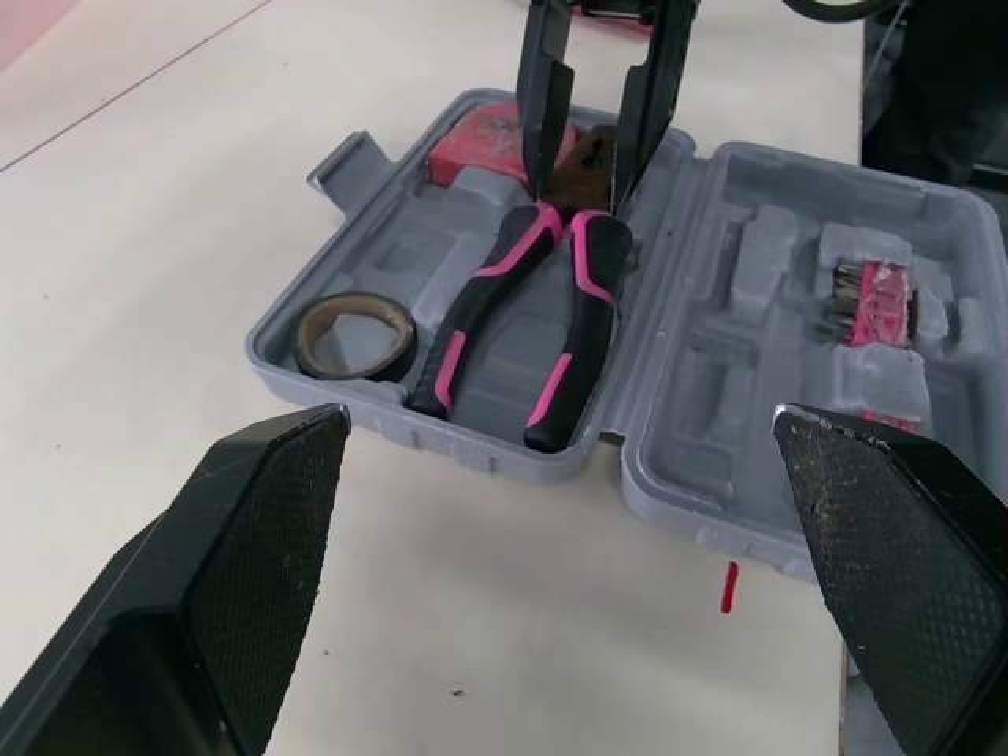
[request] how wide would u say the dark tape roll at (320, 314) is
[reply] approximately 4.3 cm
[request] What's the range from the camera to the dark tape roll at (320, 314)?
[reply] approximately 22.6 cm
